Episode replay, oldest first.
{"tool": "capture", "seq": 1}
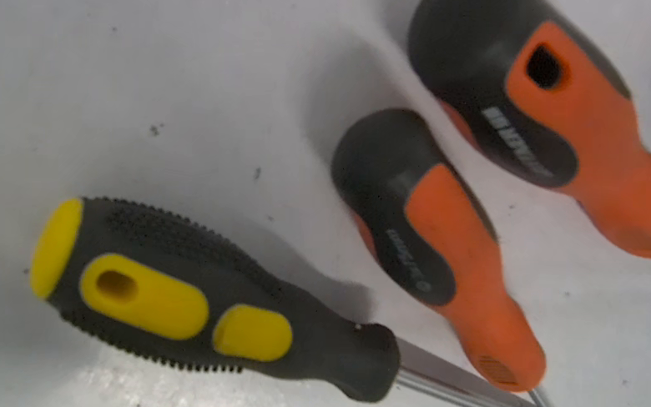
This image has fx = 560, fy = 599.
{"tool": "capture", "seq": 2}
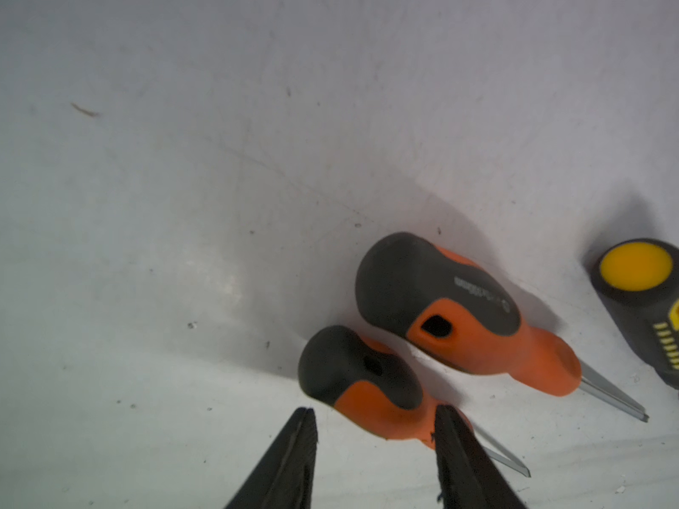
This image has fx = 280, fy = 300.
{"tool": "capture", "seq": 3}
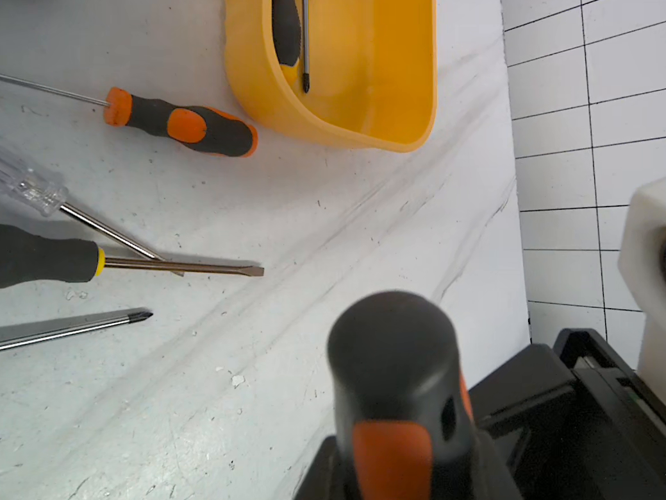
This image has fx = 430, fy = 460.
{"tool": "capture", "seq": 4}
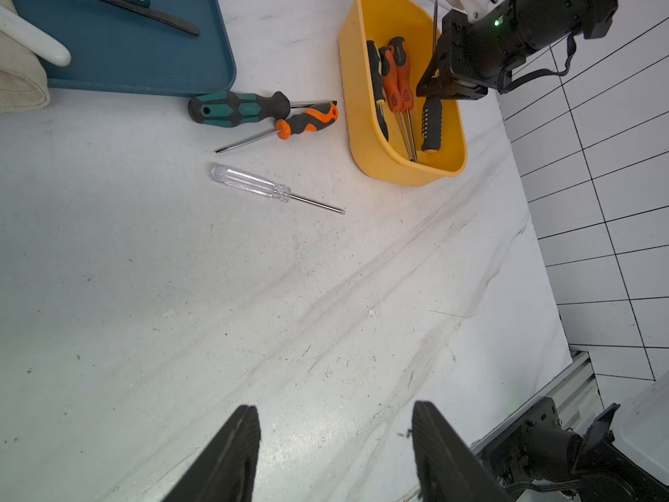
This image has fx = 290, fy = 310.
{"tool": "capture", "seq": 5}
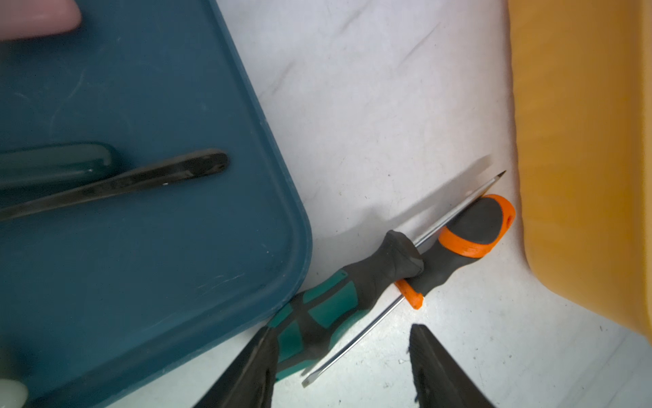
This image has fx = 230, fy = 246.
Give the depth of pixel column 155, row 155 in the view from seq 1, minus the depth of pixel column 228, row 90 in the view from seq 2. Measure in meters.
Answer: 0.039 m.
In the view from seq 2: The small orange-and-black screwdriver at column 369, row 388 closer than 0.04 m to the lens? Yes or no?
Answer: No.
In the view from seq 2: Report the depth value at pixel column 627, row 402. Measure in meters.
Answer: 0.144 m.
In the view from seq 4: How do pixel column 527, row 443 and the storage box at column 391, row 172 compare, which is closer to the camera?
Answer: The storage box at column 391, row 172.
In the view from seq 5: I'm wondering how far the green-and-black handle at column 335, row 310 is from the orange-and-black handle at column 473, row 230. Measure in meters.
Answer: 0.082 m.
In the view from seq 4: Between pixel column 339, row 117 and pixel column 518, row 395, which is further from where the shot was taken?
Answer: Pixel column 518, row 395.
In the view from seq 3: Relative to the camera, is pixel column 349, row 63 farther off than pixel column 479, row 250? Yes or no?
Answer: No.
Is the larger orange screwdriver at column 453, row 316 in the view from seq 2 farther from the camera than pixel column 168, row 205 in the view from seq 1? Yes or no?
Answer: No.
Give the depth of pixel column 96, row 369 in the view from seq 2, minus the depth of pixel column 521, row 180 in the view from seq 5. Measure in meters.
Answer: -0.051 m.
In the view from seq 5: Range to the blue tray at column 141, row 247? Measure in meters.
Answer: 0.106 m.
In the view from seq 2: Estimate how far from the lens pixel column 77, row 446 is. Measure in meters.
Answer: 0.109 m.
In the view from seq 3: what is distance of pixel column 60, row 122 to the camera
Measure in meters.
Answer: 0.228 m.
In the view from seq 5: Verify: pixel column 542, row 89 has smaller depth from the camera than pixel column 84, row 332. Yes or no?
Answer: No.
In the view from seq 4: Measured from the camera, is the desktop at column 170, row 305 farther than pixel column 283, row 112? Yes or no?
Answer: No.
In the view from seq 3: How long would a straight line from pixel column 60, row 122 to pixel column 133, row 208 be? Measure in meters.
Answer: 0.051 m.
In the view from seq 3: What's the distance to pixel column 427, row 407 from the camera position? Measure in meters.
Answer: 0.064 m.
